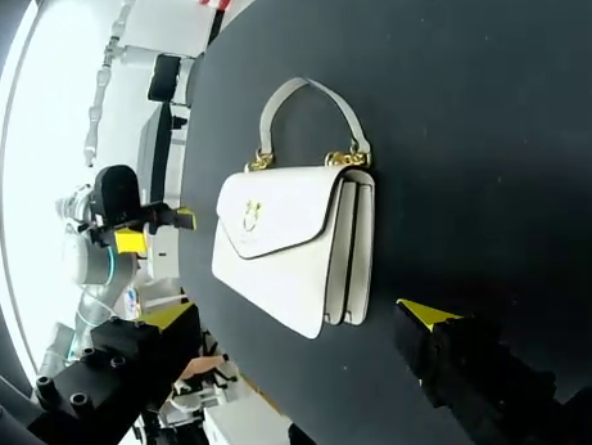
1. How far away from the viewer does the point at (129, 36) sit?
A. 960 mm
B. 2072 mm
B
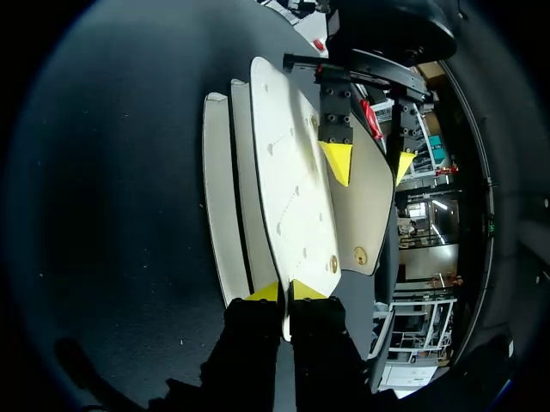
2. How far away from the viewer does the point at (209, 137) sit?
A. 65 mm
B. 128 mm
B
